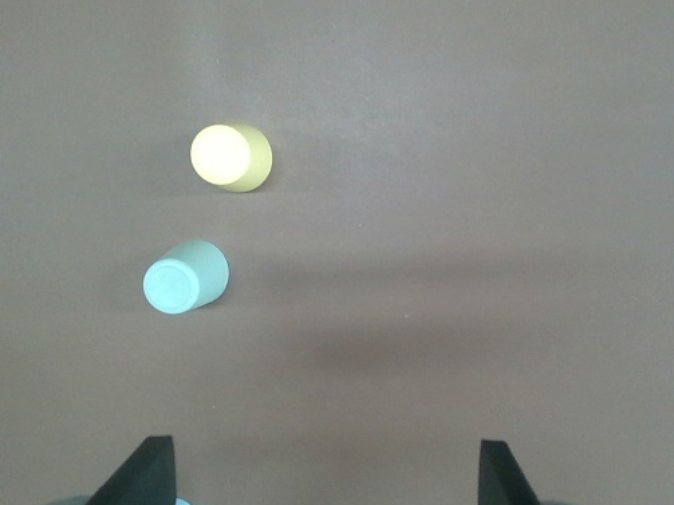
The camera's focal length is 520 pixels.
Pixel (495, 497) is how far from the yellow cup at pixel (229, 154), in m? 0.435 metres
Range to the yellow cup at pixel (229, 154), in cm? 50.7 centimetres
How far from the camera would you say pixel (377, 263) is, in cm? 59.5 centimetres
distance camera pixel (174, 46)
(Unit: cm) 57.3 centimetres
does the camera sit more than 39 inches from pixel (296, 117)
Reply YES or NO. NO
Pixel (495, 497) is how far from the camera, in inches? 5.0 inches
